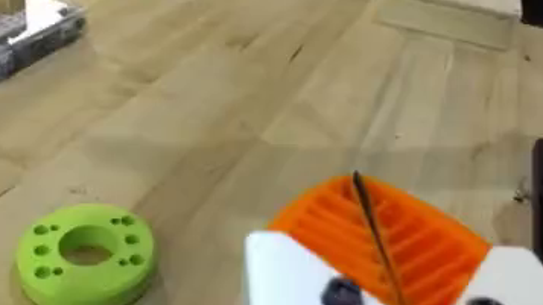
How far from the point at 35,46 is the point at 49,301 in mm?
356

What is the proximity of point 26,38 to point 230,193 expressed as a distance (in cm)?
29.7

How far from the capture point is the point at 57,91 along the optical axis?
21.21 inches

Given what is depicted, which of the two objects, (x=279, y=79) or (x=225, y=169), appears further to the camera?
(x=279, y=79)

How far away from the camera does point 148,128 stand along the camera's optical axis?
1.678 feet

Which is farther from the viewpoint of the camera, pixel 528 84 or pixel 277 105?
pixel 528 84

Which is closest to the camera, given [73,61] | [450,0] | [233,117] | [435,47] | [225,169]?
[225,169]

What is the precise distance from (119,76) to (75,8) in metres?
0.128

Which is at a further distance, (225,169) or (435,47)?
(435,47)

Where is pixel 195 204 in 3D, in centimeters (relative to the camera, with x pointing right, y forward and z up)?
(-6.0, 43.2, -4.1)

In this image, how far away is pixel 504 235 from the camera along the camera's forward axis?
1.509 ft

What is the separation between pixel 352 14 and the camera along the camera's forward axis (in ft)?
2.737

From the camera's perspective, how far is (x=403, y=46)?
756 millimetres

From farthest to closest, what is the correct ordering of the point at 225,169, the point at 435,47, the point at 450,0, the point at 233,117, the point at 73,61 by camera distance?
the point at 450,0, the point at 435,47, the point at 73,61, the point at 233,117, the point at 225,169

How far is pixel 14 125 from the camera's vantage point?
0.482 metres

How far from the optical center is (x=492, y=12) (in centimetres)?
89.6

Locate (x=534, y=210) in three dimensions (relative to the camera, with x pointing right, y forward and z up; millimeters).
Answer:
(219, 485, -49)

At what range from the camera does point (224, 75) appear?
2.036ft

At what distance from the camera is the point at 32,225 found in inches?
15.13

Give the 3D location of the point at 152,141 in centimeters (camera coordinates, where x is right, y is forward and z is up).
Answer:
(-10.8, 49.4, 1.0)

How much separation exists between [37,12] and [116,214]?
1.168ft

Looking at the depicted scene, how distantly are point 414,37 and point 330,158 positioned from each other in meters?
0.353

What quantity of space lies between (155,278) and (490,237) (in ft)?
0.872
